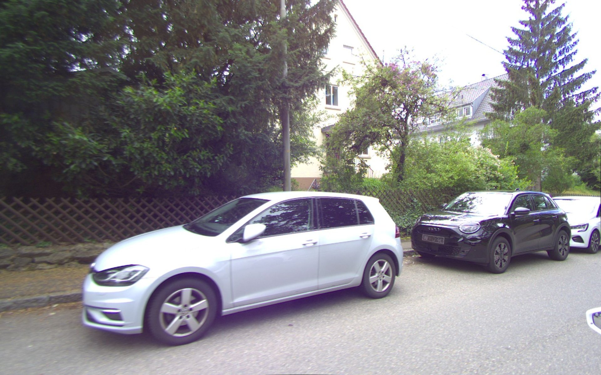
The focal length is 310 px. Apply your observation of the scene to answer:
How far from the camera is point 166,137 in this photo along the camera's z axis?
539cm

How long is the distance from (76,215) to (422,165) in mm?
9871

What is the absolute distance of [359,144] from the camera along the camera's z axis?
41.6 ft

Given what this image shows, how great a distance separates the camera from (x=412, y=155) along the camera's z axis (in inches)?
465

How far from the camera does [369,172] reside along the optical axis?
20582mm

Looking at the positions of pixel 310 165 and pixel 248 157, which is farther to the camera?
pixel 310 165

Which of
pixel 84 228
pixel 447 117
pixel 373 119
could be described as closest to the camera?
pixel 84 228

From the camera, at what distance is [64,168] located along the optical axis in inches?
207

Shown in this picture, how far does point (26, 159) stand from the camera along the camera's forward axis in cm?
535

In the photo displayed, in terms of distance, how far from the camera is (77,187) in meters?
5.56

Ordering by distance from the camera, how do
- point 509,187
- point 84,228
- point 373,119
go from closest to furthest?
point 84,228, point 373,119, point 509,187

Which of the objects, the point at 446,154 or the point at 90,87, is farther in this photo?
the point at 446,154

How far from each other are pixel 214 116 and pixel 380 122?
7.01 m

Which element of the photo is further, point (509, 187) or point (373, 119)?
point (509, 187)

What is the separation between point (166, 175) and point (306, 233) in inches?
135

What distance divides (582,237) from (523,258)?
2480 mm

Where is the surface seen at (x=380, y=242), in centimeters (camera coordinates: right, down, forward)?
(108, 70, 427)

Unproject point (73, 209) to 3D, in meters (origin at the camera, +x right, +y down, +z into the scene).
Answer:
(-4.52, 0.37, 6.07)

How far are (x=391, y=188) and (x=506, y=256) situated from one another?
518cm

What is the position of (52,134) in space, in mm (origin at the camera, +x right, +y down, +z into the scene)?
(-3866, -820, 4756)

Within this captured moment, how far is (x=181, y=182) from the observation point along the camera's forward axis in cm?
598

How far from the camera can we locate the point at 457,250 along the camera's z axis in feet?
18.9

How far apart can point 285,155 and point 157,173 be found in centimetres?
273
